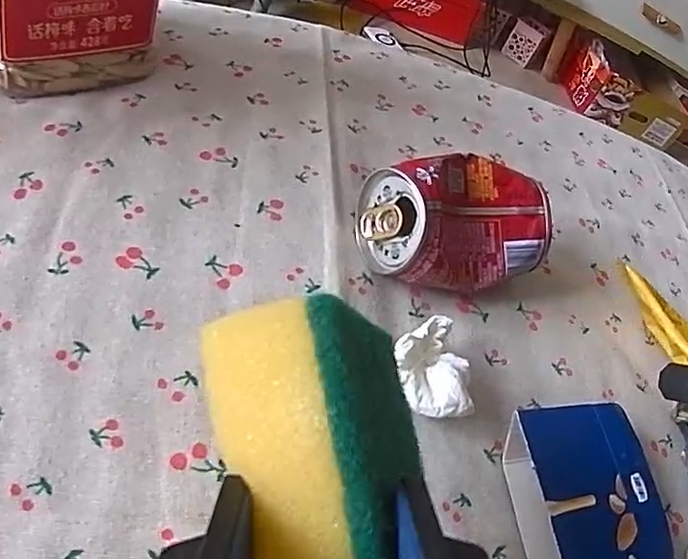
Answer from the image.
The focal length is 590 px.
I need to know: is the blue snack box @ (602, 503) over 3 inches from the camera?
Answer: Yes
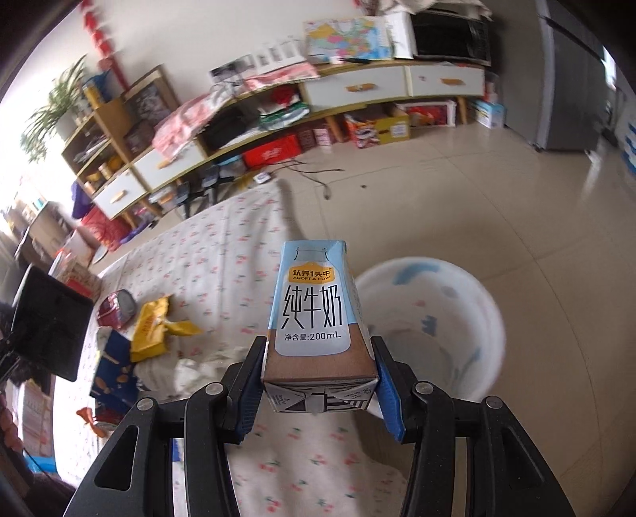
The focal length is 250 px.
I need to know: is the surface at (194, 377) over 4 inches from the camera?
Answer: Yes
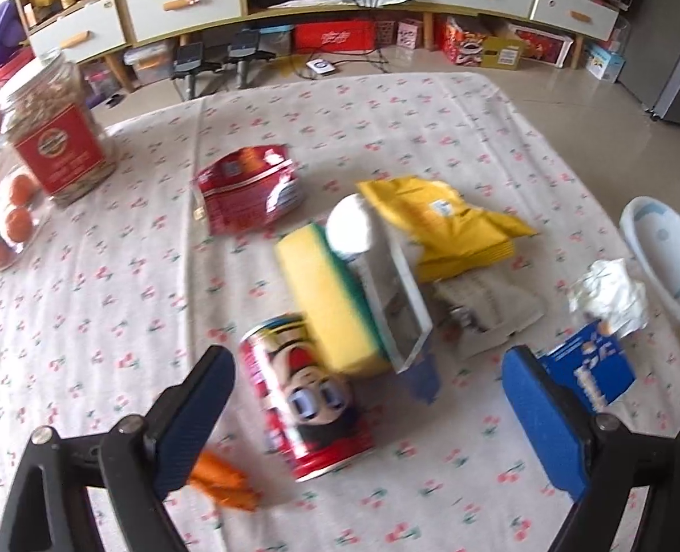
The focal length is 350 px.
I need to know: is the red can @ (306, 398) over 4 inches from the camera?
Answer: Yes
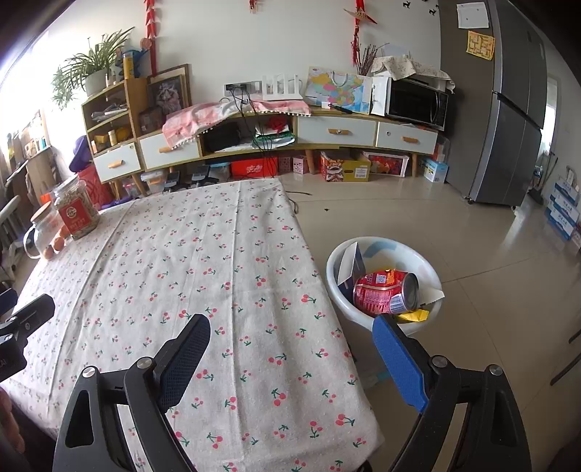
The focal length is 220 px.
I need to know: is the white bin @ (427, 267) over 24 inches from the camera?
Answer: No
